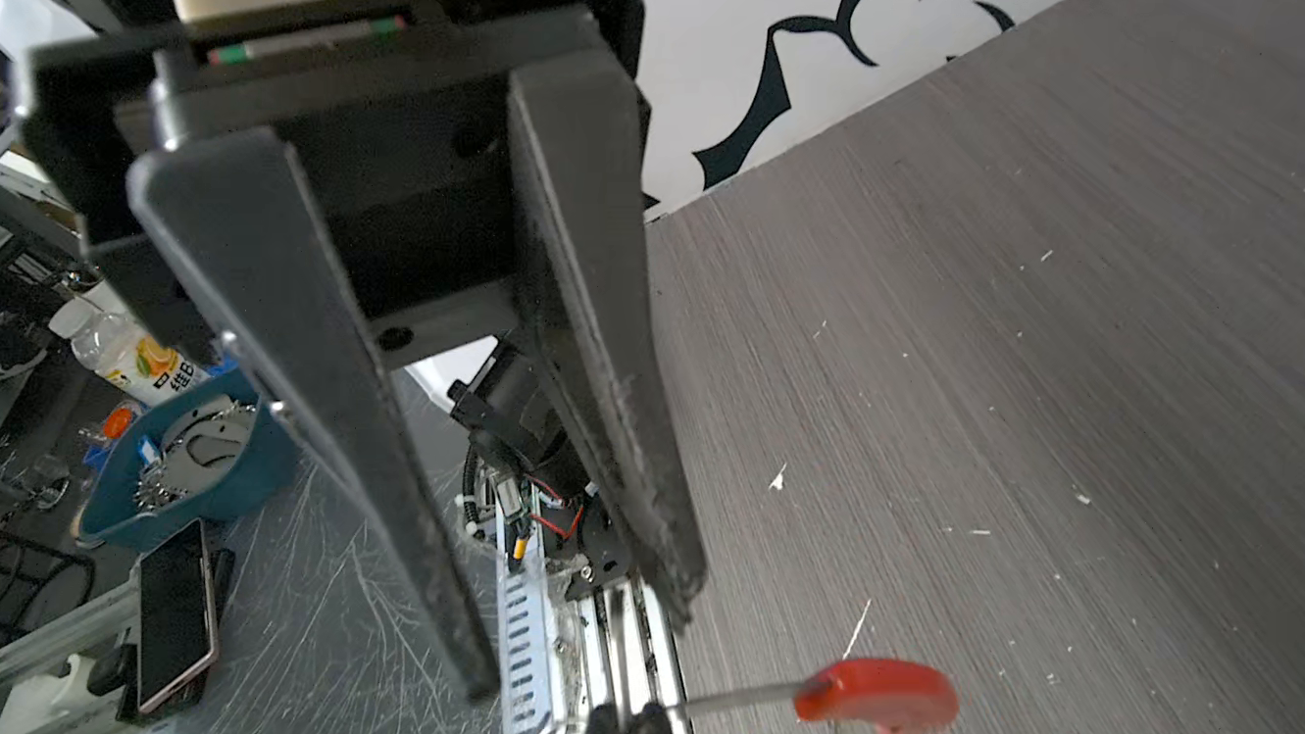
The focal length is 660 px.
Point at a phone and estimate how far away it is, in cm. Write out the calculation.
Location: (175, 649)
Edge pixels: (177, 692), (181, 529)
Size in the image = √((181 - 177)² + (692 - 529)²) = 163 px
Physical size ≈ 16.0 cm
Depth = focal length · physical size / size in the image = 660 · 16.0 / 163 = 64.8 cm
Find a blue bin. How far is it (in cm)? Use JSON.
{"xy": [261, 472], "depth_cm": 68.0}
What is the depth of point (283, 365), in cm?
8.8
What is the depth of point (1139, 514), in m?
0.361
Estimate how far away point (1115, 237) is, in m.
0.458
